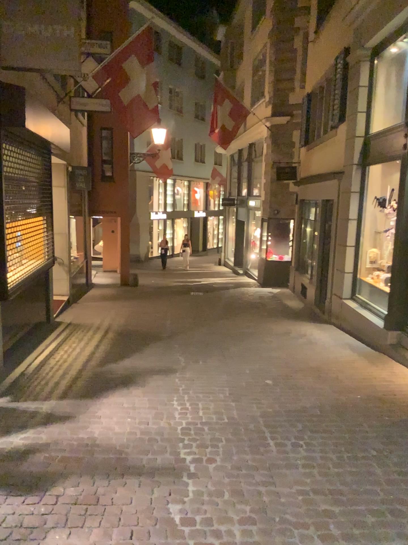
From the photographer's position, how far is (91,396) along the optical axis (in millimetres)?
4309

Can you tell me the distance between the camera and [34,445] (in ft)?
10.8

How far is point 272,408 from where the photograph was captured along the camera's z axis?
13.6 ft

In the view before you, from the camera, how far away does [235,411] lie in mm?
4086

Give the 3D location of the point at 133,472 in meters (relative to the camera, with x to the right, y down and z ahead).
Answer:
(-0.45, 1.35, 2.96)

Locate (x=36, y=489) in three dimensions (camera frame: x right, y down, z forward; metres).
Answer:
(-1.01, 1.34, 2.73)

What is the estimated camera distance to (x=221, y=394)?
14.8 ft

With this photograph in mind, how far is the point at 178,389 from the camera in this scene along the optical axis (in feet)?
15.0

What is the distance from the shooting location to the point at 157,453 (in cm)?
324

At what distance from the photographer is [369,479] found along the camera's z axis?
9.81 feet

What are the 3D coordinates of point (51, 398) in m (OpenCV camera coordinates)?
(-1.42, 1.23, 4.22)

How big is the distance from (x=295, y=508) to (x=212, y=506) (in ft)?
1.59

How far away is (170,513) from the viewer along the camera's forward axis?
101 inches

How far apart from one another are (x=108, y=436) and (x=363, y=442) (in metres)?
1.97
